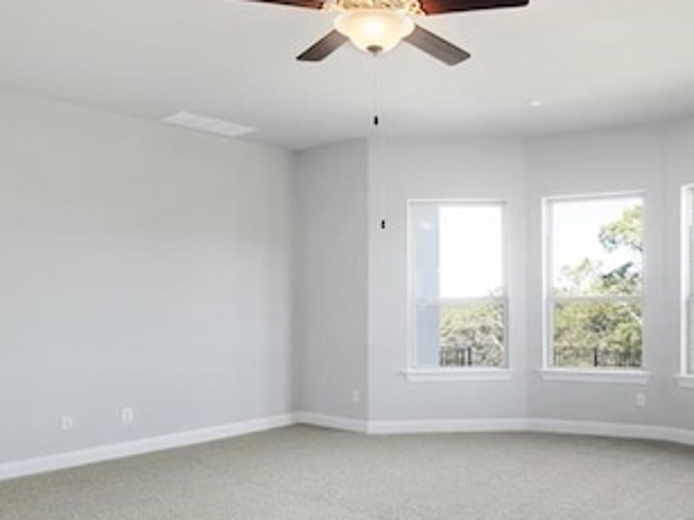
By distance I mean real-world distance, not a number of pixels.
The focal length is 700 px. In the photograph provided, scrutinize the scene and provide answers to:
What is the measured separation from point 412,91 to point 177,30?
166 cm

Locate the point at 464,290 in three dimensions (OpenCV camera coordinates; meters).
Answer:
(1.11, 0.29, 6.47)

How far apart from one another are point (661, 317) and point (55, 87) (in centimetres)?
485

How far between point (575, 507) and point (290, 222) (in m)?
4.21

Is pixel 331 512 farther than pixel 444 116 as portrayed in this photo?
No

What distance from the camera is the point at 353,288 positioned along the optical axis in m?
6.64

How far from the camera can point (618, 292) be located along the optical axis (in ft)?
19.1

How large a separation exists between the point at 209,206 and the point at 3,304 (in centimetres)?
181

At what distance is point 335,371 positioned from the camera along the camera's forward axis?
6748mm

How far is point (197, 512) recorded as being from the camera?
421 centimetres

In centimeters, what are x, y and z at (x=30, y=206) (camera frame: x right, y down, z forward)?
(-218, -36, 557)

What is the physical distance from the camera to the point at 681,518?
3498 millimetres

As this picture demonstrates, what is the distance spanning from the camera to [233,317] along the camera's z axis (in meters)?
6.69

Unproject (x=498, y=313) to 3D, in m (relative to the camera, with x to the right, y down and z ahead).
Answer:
(1.41, 0.49, 6.36)

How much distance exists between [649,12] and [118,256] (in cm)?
434

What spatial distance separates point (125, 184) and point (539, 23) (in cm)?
367

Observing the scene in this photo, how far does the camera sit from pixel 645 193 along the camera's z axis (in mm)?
5651

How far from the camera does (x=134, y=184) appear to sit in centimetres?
611

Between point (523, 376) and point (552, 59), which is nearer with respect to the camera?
point (552, 59)

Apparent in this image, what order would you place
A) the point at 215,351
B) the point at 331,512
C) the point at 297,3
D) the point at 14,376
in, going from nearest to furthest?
the point at 297,3
the point at 331,512
the point at 14,376
the point at 215,351

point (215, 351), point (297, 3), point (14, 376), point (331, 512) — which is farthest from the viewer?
point (215, 351)

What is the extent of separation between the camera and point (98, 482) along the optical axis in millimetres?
5028

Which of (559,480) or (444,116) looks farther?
(444,116)
